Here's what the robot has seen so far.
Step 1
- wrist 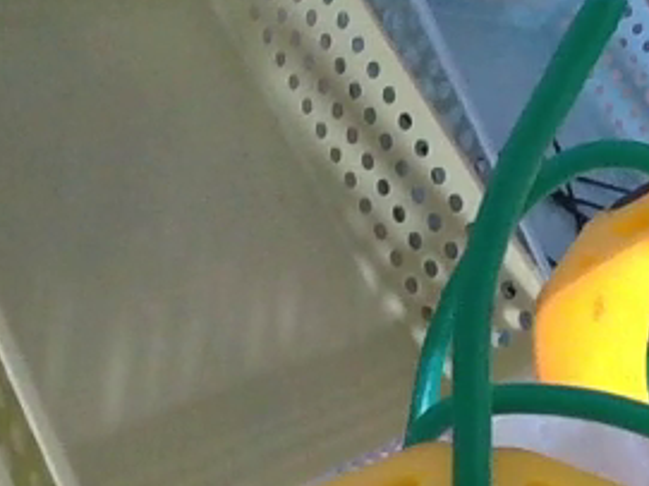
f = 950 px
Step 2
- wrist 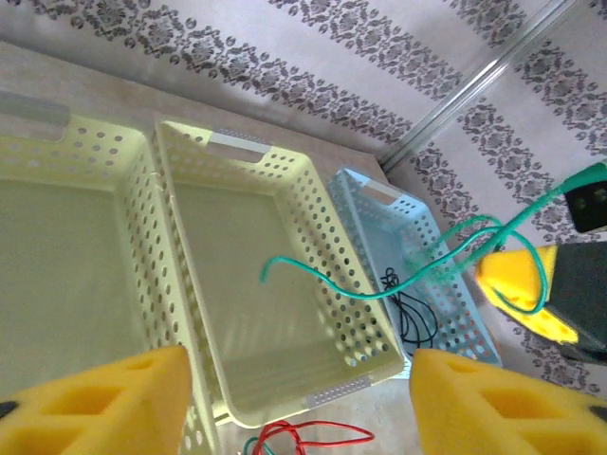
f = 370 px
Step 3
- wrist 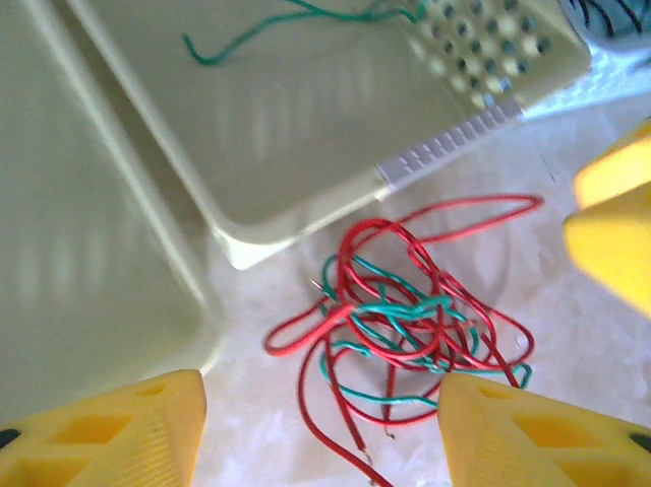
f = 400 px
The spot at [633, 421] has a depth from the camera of 0.235 metres.
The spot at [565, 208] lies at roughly 0.272 metres from the camera.
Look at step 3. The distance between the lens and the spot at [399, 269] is 0.233 metres.
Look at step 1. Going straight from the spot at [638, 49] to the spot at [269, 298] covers 0.313 metres.
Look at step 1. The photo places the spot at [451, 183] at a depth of 0.404 metres.
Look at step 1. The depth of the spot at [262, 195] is 0.448 metres.
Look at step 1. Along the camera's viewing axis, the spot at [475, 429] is 0.078 metres out.
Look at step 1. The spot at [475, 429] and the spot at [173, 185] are 0.360 metres apart.
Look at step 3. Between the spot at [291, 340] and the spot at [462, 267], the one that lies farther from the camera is the spot at [462, 267].
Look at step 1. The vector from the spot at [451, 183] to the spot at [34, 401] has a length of 0.202 metres.
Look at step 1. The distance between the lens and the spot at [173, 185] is 0.427 metres.
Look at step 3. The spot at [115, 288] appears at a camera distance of 0.195 metres.
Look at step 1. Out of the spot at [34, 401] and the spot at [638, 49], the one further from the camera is the spot at [638, 49].
